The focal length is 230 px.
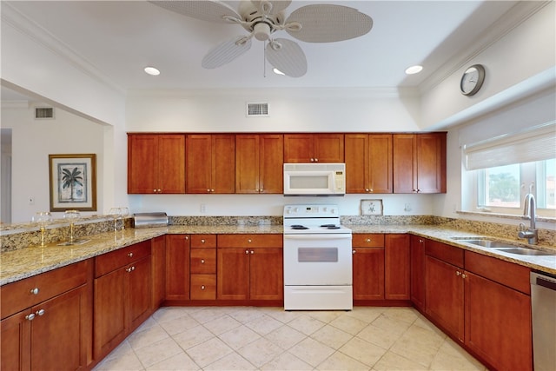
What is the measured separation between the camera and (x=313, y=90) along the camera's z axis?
119 inches

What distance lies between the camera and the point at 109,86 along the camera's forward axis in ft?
9.14

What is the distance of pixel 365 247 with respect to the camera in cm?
274

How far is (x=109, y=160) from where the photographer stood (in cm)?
285

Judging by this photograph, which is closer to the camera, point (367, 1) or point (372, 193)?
point (367, 1)

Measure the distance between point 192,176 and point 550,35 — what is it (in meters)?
3.44

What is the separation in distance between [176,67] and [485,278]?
339 cm

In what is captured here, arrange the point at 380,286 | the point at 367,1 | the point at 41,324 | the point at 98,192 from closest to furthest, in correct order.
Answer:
the point at 41,324, the point at 367,1, the point at 380,286, the point at 98,192

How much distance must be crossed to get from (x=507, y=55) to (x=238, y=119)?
2.65 metres

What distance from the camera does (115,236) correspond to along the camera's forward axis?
7.88 feet

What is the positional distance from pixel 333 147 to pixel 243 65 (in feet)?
4.87

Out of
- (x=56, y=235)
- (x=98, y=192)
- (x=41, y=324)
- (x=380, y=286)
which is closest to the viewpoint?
(x=41, y=324)

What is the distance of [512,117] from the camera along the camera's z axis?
2188 mm

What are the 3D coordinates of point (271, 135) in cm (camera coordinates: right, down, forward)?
(-9, -67, 307)

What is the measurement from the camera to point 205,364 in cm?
182

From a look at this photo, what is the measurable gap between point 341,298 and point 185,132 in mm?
2831

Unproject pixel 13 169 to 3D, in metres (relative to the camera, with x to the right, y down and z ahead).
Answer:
(-3.90, -0.23, 3.40)

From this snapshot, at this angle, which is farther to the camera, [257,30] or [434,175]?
[434,175]

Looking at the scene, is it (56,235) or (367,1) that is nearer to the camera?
(367,1)

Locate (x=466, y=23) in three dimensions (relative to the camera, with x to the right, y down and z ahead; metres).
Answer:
(1.48, -1.27, 1.81)

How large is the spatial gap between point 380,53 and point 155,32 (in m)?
2.02

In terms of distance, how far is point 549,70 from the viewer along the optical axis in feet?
5.19

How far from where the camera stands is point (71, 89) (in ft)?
7.43
